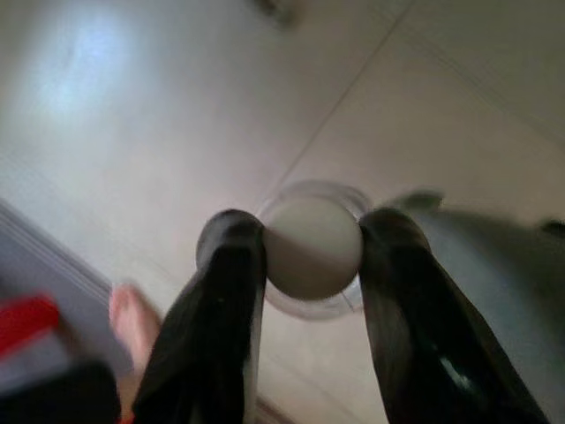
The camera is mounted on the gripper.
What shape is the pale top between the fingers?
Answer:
Round, like a disc
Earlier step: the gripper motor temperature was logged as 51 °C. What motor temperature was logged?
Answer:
The logged motor temperature was 51 °C.
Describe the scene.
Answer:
Two dark gripper fingers are closed around a round, pale object above a light tiled floor. A bare foot and something bright red are at the lower left, and a blurry grey-green shape is on the right. The picture is rather blurred.
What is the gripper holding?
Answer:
A round, pale-topped object
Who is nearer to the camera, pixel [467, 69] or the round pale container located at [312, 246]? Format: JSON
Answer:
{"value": "round pale container located at [312, 246]"}
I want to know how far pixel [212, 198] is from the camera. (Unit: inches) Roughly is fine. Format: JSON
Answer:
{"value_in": 26}
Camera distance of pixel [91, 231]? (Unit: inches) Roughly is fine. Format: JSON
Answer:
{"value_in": 28}
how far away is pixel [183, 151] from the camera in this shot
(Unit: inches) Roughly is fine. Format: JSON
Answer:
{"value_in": 26}
